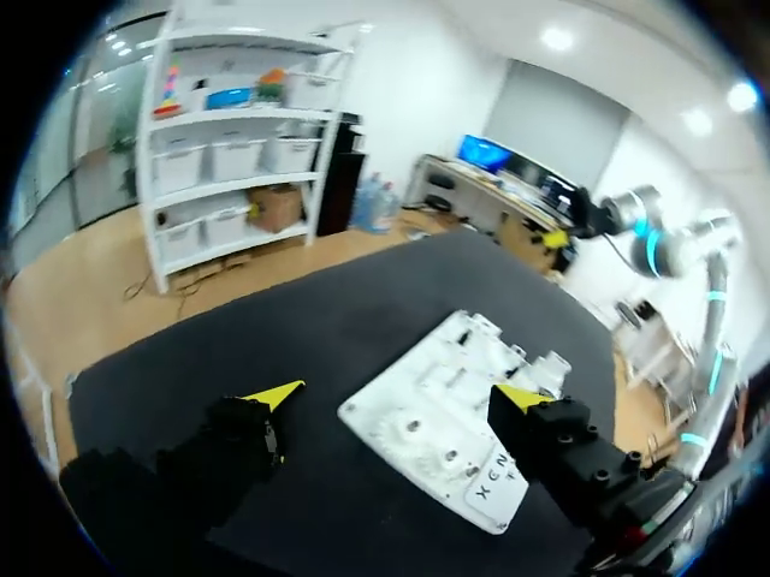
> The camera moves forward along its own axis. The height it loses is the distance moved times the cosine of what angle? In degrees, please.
54
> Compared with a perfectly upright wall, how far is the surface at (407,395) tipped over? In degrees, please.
89
